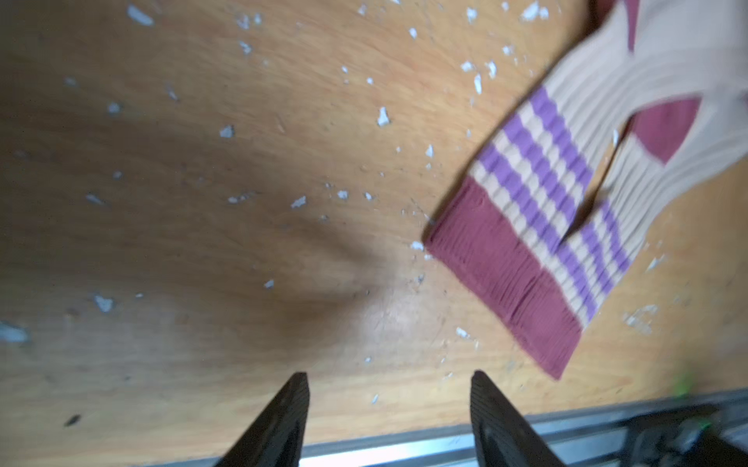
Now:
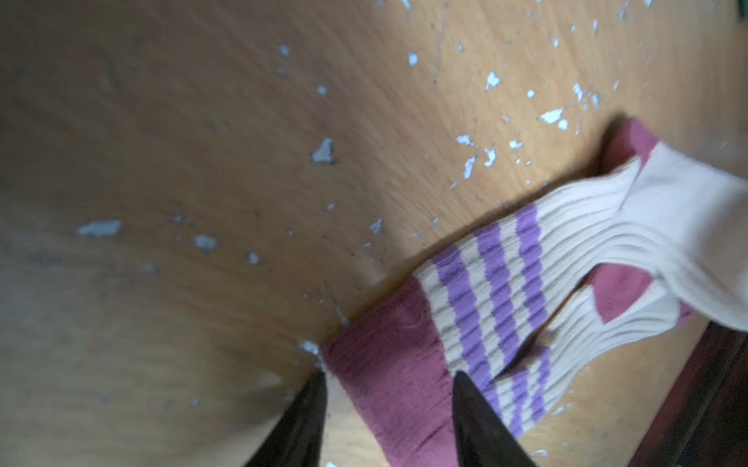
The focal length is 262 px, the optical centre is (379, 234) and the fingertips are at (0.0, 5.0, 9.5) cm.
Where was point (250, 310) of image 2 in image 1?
[376, 228]
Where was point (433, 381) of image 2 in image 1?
[511, 249]
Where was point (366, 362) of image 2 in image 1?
[456, 240]
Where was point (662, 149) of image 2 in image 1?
out of view
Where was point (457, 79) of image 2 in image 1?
[446, 28]
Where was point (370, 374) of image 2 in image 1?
[462, 248]
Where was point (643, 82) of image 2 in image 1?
out of view
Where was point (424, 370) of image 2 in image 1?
[500, 242]
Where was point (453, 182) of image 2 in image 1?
[470, 99]
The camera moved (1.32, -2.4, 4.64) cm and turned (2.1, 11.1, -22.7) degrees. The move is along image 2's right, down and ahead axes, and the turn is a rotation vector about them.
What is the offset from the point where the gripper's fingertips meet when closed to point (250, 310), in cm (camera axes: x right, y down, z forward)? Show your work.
Same point in image 1: (376, 228)
Lens distortion: small
With the camera's turn undone = (376, 228) rotated by (-2.1, -11.1, 22.7) degrees = (327, 227)
Shift in y = 227 - 310 = -83 px
Pixels from centre = 227 - 234 = -7 px
Depth = (focal length * move down - pixels from centre * move ahead) / shift = (262 * (-2.4) - (-7) * 4.64) / (-83) = (-628.8 - (-32.48)) / (-83) = -596.32 / (-83) = 7.2 cm
Right of the camera ~ -3.6 cm
Down from the camera ~ 1.9 cm
From the fingertips = (right, down, depth) - fingertips = (-3.6, 1.9, 7.2) - (0.0, 5.0, 9.5) = (-3.6, -3.1, -2.3) cm
Between the fingers? no
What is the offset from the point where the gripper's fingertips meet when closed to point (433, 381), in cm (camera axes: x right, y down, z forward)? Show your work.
Same point in image 1: (511, 249)
Lens distortion: small, but non-square pixels can throw off triangulation
Depth ~ 11.5 cm
Right of the camera ~ 2.3 cm
Down from the camera ~ 6.0 cm
From the fingertips = (right, down, depth) - fingertips = (2.3, 6.0, 11.5) - (0.0, 5.0, 9.5) = (2.3, 1.0, 2.0) cm
Between the fingers? maybe
